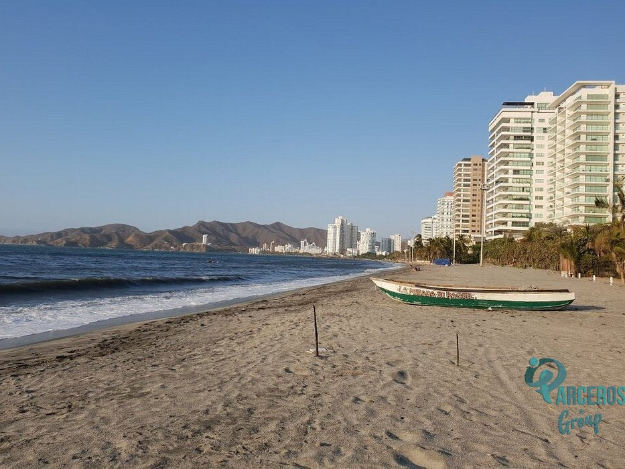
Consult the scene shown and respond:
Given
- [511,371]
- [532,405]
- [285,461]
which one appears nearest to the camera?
[285,461]

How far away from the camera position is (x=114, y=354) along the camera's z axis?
380 inches

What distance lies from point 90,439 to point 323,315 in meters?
10.6

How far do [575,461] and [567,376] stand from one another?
3411mm

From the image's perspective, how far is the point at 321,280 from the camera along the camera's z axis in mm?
43522

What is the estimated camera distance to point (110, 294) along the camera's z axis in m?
25.0

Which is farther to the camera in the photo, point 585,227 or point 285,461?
point 585,227

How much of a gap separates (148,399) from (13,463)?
1985mm

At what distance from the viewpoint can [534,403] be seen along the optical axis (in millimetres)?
5985

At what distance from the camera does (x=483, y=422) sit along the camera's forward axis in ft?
17.4

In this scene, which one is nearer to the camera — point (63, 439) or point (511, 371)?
point (63, 439)

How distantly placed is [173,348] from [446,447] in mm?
7246

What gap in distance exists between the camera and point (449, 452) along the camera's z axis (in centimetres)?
448

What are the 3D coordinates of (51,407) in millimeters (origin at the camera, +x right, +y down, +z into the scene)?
(-3515, 2333, 6072)

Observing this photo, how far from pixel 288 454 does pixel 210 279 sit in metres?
36.1

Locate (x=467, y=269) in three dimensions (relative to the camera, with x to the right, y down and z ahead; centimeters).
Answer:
(2131, 487, 6139)

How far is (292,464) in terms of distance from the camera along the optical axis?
4248 mm

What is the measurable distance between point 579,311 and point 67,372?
625 inches

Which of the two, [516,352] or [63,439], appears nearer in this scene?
[63,439]

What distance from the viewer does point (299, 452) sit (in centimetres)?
451

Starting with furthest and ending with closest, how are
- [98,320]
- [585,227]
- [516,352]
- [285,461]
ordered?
[585,227]
[98,320]
[516,352]
[285,461]

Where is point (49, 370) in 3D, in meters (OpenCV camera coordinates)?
(-4.83, 2.50, 8.29)

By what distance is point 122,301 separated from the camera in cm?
2148
